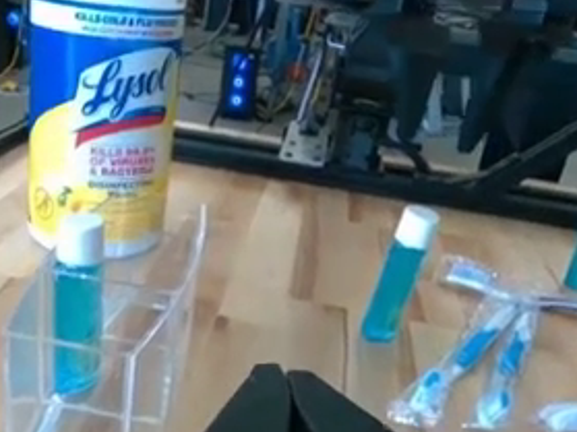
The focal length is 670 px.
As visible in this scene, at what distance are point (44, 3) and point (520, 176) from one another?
0.510 m

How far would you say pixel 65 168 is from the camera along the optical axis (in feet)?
1.503

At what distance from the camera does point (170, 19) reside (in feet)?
1.498

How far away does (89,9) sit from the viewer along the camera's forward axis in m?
0.429

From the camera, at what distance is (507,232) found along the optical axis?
2.288ft

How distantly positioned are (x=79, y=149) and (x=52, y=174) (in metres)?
0.027

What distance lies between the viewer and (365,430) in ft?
0.263

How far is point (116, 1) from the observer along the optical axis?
1.413ft

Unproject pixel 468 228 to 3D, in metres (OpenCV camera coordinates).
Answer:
(0.177, 0.014, 0.692)

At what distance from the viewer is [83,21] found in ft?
1.417

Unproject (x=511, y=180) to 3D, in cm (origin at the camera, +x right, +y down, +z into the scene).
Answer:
(23.3, -3.5, 73.7)

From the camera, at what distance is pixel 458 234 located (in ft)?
2.188

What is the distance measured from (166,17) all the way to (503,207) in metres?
0.435

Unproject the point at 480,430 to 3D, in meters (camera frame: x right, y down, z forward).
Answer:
(0.105, 0.119, 0.370)

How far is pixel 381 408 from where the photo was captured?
1.197ft

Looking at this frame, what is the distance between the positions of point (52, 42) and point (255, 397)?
40.3cm
